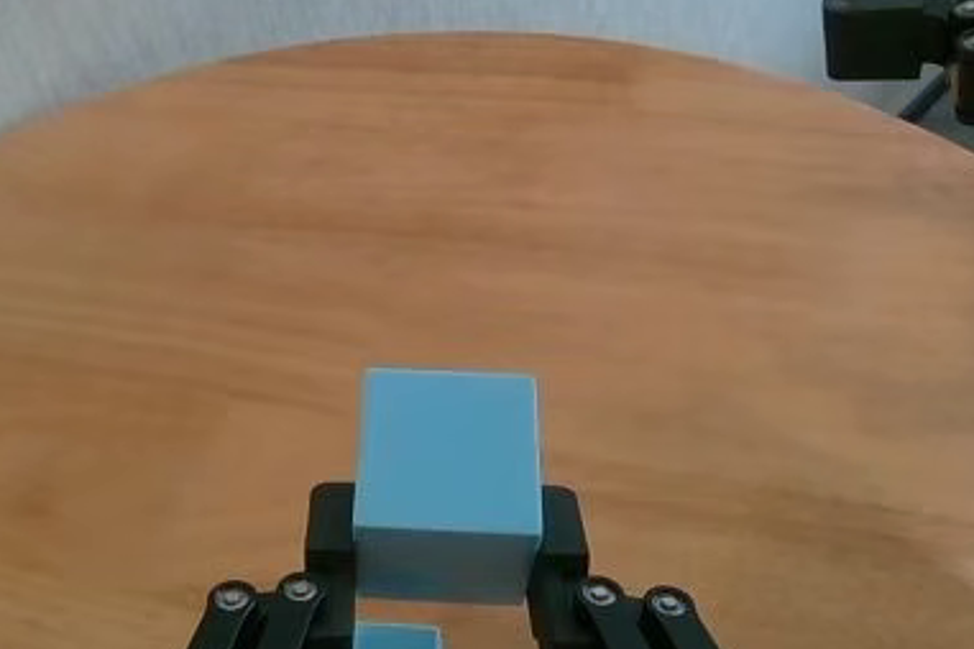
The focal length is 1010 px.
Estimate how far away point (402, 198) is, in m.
0.406
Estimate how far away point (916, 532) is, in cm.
27.3
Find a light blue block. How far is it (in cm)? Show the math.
Position in the image: (446, 509)
Opposite edges: (443, 598), (453, 373)
Span in the image = √((453 - 443)² + (598 - 373)²) = 225 px
Actual span ≈ 3.8 cm
Distance from the camera = focal length × actual span / span in the image = 1010 × 3.8 / 225 = 17.1 cm
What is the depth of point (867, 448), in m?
0.294
